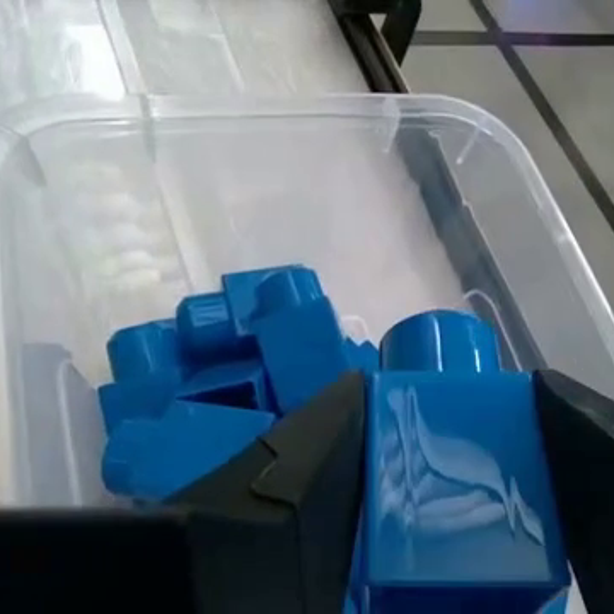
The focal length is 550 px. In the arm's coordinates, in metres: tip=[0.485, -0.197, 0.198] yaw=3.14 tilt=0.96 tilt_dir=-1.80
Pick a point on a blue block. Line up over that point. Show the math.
Blue block: at (454, 469)
Spot straight below the gripper: (443, 402)
Error right in the picture ≈ -0.004 m
Error up in the picture ≈ -0.017 m
Picture right, in the arm's axes = (cos(yaw), sin(yaw)) = (cos(3.14), sin(3.14)) = (-1.000, 0.002)
Picture up, in the arm's axes = (-sin(yaw), cos(yaw)) = (-0.002, -1.000)
Move = error right * picture right + error up * picture up = -0.004 * (-1.000, 0.002) + (-0.017) * (-0.002, -1.000) = (0.004, 0.017) m
Goal = tip + move = (0.485, -0.197) + (0.004, 0.017) = (0.489, -0.180) m
Distance to move = sqrt(0.004^2 + 0.017^2) = 0.017 m
Lined up already (within 0.02 m)? 0.017 < 0.02, so yes
